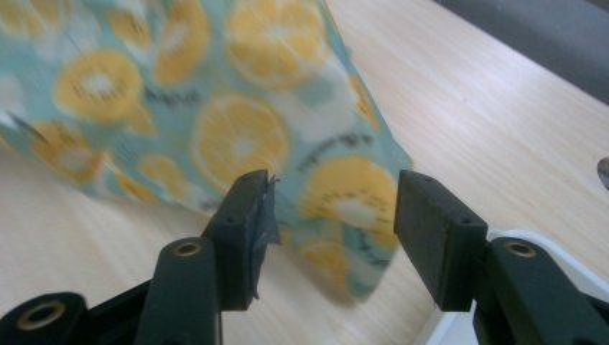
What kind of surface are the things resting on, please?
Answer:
A light wood-look surface
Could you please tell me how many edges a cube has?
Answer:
A cube has 12 edges.
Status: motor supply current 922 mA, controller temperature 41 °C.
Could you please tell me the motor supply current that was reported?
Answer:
922 mA
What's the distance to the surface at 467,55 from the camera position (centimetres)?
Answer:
Somewhere near 31.8 cm.
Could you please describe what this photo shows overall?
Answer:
Two black gripper fingers reach in from the bottom of the view toward a soft, teal item printed with yellow citrus slices. The item lies on a pale wood-look surface, and part of a white object, perhaps a container, shows at the lower right. Some dark tape appears to be stuck to the left finger.
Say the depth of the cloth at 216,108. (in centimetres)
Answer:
The camera is 17.4 cm from the cloth at 216,108.
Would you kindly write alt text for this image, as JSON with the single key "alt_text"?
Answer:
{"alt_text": "Black gripper fingers near a teal fabric-like item with a yellow citrus print on a pale wooden surface"}
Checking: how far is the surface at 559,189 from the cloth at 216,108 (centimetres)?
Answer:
I get 26.6 cm.
